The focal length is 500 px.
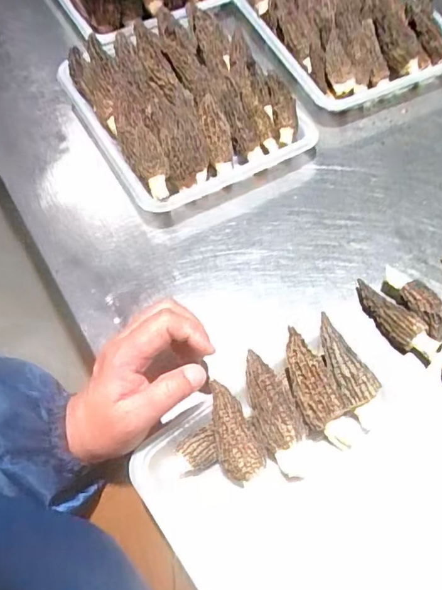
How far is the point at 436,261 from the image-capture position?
1.544 ft

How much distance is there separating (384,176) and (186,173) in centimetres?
21.2

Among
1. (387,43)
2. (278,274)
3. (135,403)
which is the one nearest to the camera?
(135,403)

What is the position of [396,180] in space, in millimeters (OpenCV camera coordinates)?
(189, -123, 533)

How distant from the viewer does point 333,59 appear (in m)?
0.579

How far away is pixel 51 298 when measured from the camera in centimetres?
172.1

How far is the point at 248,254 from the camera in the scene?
1.617ft

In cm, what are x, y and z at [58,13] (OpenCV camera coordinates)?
(-23.0, -39.9, 77.5)

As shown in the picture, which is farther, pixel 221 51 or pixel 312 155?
pixel 221 51

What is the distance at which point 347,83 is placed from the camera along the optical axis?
0.572 metres

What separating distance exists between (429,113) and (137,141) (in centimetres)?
34.4

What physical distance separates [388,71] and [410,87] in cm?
3.3

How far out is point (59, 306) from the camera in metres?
1.725

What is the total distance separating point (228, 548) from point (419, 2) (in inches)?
26.01

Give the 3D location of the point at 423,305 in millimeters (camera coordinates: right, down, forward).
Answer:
(173, 9, 413)

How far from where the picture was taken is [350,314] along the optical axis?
459mm

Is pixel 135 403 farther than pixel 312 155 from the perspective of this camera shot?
No

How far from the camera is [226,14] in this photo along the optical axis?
2.345 ft

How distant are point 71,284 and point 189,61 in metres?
0.284

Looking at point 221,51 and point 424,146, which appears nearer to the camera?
point 424,146

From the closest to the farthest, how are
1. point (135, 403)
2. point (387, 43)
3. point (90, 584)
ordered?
point (90, 584) < point (135, 403) < point (387, 43)

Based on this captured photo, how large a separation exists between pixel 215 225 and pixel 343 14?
1.057ft

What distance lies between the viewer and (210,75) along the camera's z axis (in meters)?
0.584
